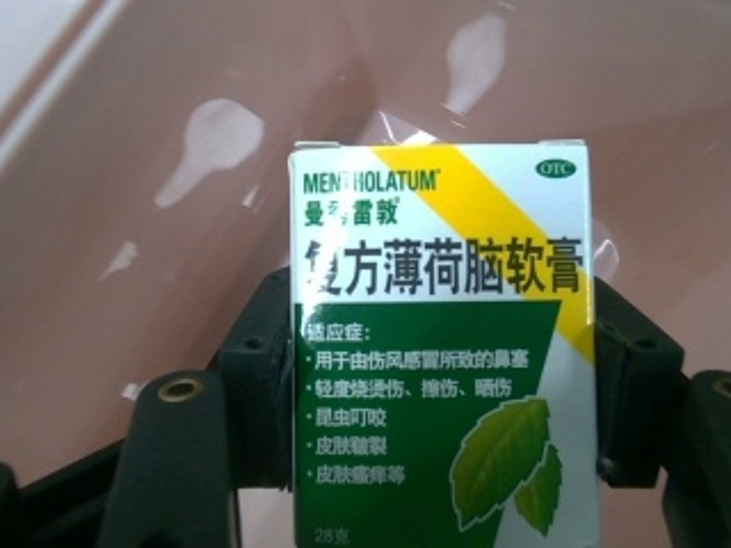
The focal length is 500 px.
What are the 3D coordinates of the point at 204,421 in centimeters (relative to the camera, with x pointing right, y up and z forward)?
(-2.1, -1.9, 6.4)

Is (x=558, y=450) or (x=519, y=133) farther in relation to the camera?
(x=519, y=133)

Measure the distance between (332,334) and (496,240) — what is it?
31 mm

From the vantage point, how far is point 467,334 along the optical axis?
8.1 cm

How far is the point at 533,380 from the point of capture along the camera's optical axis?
0.080m

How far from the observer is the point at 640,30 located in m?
0.129

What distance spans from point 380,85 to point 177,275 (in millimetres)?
118

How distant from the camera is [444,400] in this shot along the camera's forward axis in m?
0.080

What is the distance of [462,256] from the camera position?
8.2cm

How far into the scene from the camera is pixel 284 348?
0.081 m

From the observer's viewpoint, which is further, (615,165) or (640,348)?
(615,165)

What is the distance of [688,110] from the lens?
0.447 ft

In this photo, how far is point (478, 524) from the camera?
0.257ft

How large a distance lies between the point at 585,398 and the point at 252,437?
0.053m

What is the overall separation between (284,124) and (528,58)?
9.1 centimetres

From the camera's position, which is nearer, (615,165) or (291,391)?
(291,391)

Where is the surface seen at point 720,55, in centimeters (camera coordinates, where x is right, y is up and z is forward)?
(8.8, 5.4, 11.9)

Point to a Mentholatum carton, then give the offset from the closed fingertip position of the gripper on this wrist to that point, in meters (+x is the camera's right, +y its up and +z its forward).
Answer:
(444, 343), offset (0.001, -0.004, -0.032)
